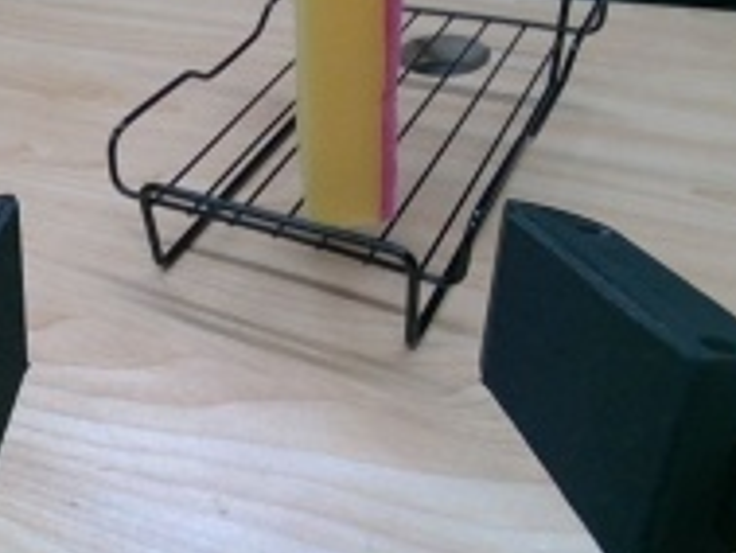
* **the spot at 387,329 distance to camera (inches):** 12.5
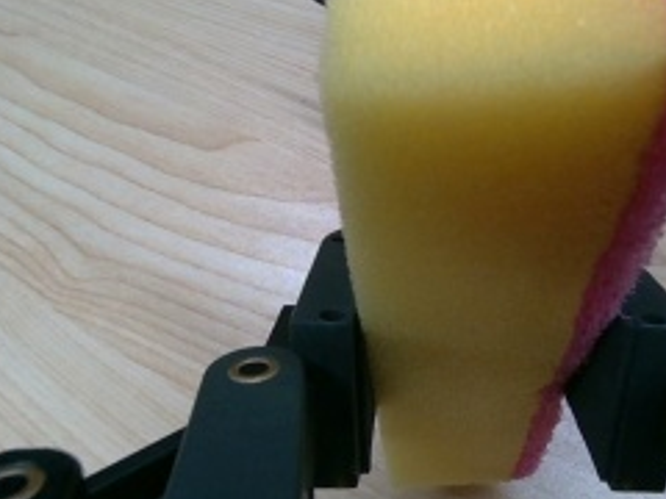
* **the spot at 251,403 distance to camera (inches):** 2.7
